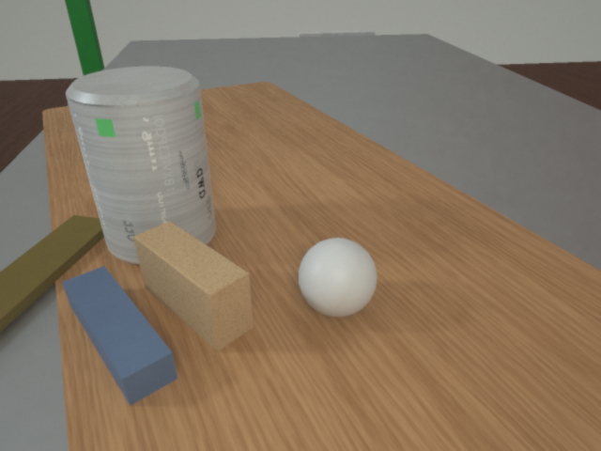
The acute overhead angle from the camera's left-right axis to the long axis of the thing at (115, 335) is 50°.
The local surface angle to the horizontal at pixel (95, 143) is 90°.
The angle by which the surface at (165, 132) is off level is 90°.
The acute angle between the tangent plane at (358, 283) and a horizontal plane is 64°.
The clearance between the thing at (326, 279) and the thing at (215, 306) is 2.8 centimeters.
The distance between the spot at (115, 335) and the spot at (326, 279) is 10.5 centimeters.
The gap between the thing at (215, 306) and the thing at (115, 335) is 1.6 centimeters.
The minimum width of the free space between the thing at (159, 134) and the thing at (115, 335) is 2.2 centimeters.
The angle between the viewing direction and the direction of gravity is 58°.
